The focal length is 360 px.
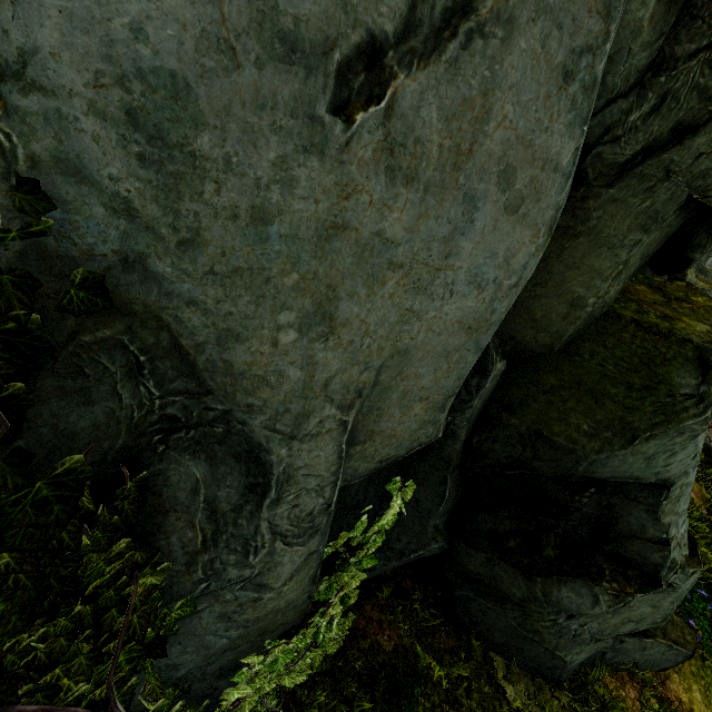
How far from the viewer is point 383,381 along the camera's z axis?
213 centimetres

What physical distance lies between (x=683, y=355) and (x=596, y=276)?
971 millimetres

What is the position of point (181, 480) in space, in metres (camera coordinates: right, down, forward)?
(-1.10, 0.78, 2.24)

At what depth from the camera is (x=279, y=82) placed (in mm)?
1280

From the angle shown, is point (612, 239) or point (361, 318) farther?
point (612, 239)

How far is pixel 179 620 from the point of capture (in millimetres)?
2637

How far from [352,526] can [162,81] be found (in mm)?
3879

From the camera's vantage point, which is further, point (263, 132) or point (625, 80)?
point (625, 80)

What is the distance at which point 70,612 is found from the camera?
2.04 metres

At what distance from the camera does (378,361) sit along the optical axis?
1985 millimetres

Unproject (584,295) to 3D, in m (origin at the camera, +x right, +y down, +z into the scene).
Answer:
(1.87, -0.49, 2.90)

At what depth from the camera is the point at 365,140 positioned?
144 cm

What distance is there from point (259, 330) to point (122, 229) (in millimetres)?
653

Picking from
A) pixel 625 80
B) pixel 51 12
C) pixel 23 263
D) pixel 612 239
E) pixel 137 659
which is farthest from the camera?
pixel 612 239

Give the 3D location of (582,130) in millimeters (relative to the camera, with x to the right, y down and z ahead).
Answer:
(1108, -1102, 1742)

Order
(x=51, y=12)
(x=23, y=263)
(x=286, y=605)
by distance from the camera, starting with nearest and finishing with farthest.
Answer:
(x=51, y=12) → (x=23, y=263) → (x=286, y=605)

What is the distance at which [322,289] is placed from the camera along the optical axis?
165 centimetres

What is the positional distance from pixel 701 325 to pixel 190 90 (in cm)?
406

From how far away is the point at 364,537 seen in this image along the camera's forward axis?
3.18 metres

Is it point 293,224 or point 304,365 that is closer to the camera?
point 293,224

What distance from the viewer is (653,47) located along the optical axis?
2014 mm

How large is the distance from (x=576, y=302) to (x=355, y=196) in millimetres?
2332

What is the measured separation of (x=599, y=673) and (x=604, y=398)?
3.97 meters
